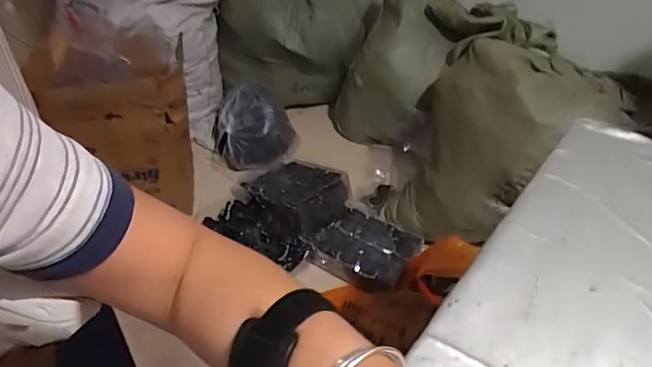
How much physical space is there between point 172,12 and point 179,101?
0.29 meters

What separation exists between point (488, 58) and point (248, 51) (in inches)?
30.56

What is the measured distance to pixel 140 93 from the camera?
1214 mm

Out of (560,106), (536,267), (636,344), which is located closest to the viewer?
(636,344)

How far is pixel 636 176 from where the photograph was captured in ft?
1.79

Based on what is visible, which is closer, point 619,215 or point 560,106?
point 619,215

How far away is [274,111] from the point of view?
1505 mm

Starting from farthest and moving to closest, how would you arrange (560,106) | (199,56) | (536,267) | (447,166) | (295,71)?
1. (295,71)
2. (199,56)
3. (447,166)
4. (560,106)
5. (536,267)

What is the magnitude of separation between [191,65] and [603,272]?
4.309ft

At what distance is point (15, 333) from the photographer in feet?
2.01

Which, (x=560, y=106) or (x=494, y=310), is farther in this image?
(x=560, y=106)

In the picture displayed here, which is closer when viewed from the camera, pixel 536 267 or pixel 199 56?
pixel 536 267

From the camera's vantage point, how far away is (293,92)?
171.3cm

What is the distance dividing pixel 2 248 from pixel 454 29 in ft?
4.57

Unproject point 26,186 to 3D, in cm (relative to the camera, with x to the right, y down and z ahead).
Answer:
(-14.5, 0.2, 24.2)

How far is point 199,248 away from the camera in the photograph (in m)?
0.31

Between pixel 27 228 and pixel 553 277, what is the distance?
41.2cm

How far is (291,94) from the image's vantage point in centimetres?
171.7

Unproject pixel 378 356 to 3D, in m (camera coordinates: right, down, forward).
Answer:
(0.026, 0.085, 0.247)

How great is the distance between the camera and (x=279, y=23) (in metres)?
1.56

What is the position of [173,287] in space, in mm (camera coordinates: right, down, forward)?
(-90, 61, 296)

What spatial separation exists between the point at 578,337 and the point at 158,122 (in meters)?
1.06

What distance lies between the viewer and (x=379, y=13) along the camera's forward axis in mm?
1651
